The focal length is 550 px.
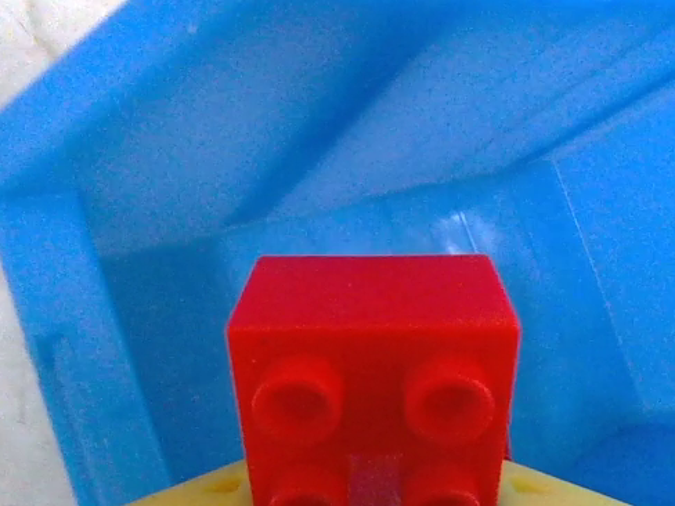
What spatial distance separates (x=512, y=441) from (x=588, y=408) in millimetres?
46

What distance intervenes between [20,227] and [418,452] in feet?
0.265

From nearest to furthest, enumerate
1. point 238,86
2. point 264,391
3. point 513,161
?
point 264,391, point 238,86, point 513,161

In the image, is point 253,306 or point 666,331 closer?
point 253,306

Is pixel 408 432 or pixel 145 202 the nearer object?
pixel 408 432

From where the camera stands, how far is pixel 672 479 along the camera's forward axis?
17.3 cm

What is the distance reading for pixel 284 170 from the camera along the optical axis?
0.454 ft

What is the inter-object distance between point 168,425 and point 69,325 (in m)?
0.063

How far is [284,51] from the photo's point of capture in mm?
87

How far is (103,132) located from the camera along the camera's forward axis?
0.300 ft

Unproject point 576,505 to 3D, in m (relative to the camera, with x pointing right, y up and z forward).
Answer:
(0.032, -0.034, 0.069)

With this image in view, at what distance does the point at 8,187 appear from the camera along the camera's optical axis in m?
0.098

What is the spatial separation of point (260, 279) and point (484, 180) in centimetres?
18.0

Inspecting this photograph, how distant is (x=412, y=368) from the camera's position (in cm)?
5.9

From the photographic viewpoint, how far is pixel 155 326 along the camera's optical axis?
0.157 meters

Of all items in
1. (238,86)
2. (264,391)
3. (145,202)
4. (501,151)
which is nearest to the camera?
(264,391)

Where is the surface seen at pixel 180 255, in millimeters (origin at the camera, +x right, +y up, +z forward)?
(-47, -1, 166)

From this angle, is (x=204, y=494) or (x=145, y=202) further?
(x=145, y=202)

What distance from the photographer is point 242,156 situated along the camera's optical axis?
0.399 ft

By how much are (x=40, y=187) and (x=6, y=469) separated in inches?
3.12

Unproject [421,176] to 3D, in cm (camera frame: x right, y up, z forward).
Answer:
(3.0, 2.8, 19.7)

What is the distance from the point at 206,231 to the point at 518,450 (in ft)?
0.461

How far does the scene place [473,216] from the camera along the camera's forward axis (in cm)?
22.3
